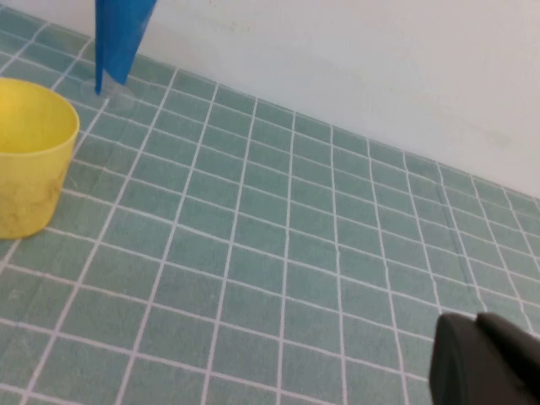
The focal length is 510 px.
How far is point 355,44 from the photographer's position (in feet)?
1.805

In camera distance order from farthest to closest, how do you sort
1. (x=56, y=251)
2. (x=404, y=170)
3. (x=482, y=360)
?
1. (x=404, y=170)
2. (x=56, y=251)
3. (x=482, y=360)

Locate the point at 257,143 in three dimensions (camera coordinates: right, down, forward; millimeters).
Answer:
(-6, -69, 527)

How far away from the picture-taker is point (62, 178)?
0.336 metres

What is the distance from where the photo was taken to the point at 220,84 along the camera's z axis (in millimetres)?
581

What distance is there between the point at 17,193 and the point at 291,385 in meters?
0.211

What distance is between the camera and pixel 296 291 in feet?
1.309

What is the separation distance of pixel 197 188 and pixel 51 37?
0.789ft

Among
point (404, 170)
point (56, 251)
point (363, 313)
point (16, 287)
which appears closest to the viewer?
point (16, 287)

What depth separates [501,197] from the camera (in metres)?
0.632

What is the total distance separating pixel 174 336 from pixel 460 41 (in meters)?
0.427

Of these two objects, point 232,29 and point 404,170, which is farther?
point 404,170

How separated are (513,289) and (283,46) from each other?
1.129ft

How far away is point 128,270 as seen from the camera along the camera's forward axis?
0.355 metres

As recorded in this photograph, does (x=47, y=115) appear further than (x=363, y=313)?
No

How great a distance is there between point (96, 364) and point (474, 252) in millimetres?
389

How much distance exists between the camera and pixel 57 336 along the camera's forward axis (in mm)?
305

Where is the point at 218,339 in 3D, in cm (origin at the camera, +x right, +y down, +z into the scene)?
(-3.0, 8.7, 34.3)

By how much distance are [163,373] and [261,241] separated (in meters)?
0.147

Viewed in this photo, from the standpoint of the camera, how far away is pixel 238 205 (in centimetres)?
44.7

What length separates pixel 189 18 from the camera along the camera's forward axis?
54.2 centimetres

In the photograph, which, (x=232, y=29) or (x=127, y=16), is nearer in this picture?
(x=127, y=16)

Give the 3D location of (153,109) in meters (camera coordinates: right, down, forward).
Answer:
(-0.108, -0.099, 0.502)
